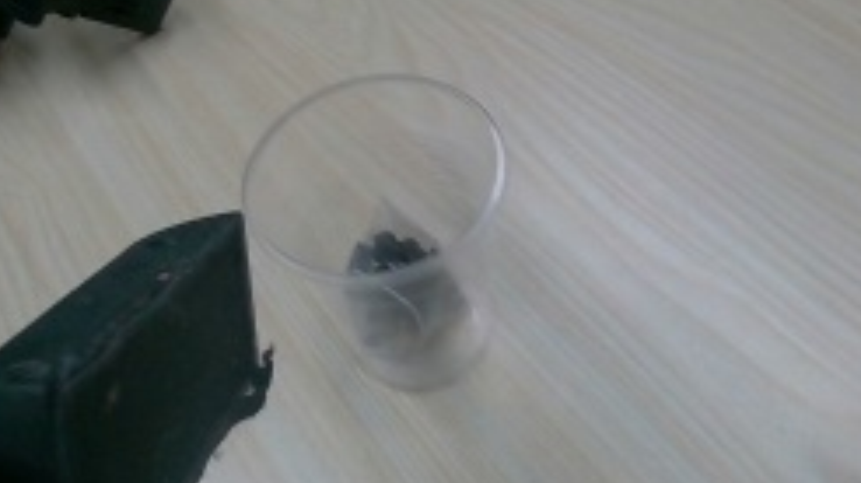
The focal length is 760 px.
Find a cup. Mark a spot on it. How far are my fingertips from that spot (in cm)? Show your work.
Where the fingertips would meet: pixel (580, 239), depth: about 11.2 cm
Cup: pixel (376, 176), depth: about 24.6 cm
Ahead = object depth - fingertip depth = 24.6 - 11.2 = 13.4 cm
Right of the fingertips: about -5.5 cm
Down from the fingertips: about -1.2 cm
Total distance = sqrt(ahead^2 + right^2 + down^2) = sqrt(13.4^2 + (-5.5)^2 + (-1.2)^2) = 14.5 cm
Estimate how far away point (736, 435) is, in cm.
24.9
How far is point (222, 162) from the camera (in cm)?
32.7
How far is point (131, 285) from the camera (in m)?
0.071
